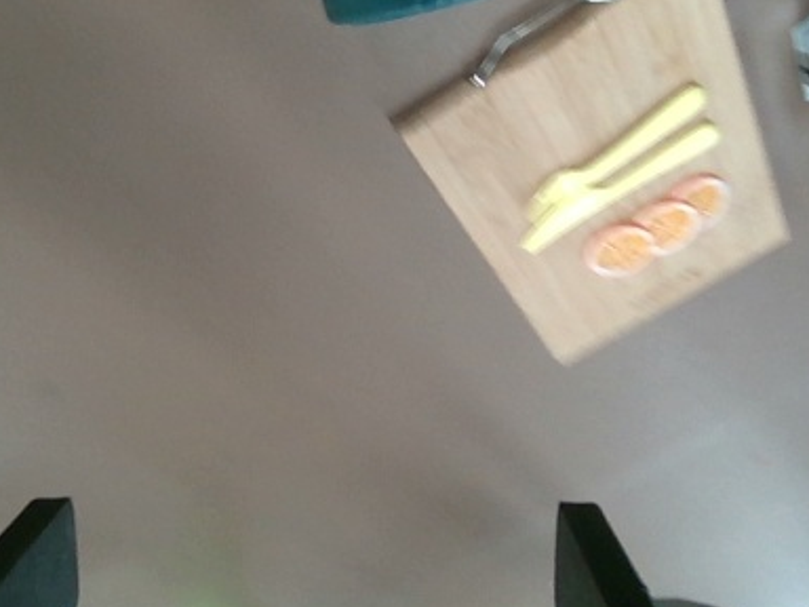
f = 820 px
I'd like to know the width of the cutting board at pixel (578, 85).
(A) 0.24 metres
(B) 0.34 metres
A
